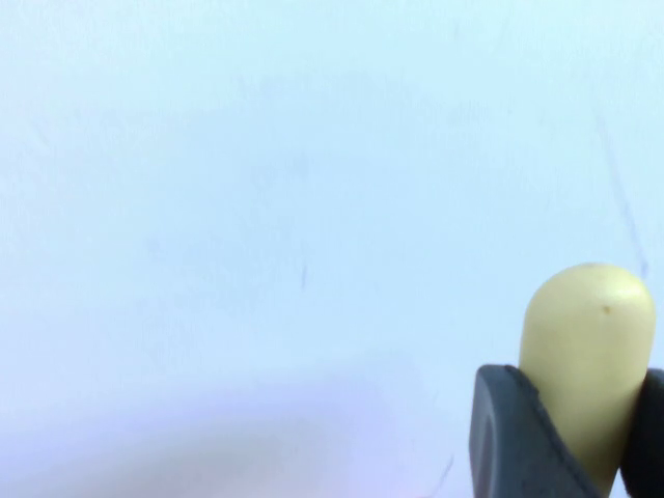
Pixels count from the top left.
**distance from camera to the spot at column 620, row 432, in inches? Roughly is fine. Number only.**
4

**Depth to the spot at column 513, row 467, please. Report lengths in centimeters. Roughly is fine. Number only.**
8

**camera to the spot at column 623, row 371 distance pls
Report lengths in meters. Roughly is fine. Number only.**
0.10

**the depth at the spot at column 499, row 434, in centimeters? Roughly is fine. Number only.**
9

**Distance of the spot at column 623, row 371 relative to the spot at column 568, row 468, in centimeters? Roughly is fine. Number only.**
3

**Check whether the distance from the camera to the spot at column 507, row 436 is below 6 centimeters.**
no

